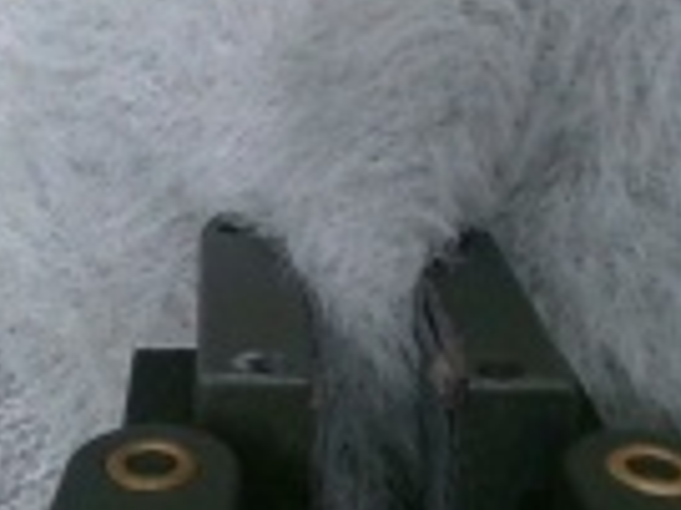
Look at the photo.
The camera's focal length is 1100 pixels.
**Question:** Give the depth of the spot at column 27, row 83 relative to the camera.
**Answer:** 9.8 cm

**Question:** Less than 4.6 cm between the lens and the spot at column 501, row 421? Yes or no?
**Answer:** no

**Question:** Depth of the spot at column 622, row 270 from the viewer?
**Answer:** 8.2 cm

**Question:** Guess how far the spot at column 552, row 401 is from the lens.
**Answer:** 6.9 cm

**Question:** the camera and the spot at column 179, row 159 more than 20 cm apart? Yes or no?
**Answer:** no

